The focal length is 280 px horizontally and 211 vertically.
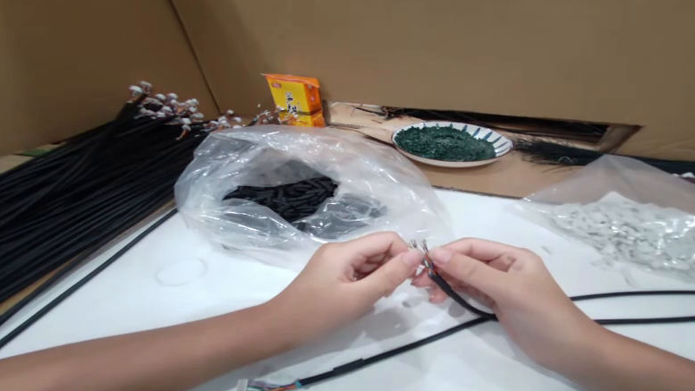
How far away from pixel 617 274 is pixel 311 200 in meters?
0.317

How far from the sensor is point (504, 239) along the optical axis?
0.899 feet

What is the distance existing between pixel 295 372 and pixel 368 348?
50 mm

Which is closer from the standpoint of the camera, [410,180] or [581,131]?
[410,180]

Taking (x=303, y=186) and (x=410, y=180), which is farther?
(x=303, y=186)

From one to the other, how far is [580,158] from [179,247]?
1.780ft

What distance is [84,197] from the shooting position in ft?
1.106

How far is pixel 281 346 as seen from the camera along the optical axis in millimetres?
164

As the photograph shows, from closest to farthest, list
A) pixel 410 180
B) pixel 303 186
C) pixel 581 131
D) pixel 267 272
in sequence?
pixel 267 272
pixel 410 180
pixel 303 186
pixel 581 131

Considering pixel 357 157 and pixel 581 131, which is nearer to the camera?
pixel 357 157

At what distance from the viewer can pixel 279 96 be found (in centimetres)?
48.9

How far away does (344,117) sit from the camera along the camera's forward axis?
0.594 meters

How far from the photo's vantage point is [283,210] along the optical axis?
1.007 feet

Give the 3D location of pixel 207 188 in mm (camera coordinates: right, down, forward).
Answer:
(-120, -7, 262)

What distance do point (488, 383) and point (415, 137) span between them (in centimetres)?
42.0

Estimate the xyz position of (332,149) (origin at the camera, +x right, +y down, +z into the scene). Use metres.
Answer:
(-0.013, -0.055, 0.269)

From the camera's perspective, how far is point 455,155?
16.08 inches

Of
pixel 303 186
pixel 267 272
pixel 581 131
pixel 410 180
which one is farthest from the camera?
pixel 581 131

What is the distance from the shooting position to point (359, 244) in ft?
0.576

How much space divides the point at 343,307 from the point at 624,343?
0.153m

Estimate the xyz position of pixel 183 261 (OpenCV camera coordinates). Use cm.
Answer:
(-15.1, 8.2, 27.8)

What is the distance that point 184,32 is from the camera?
0.523m

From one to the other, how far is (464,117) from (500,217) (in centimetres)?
35.7
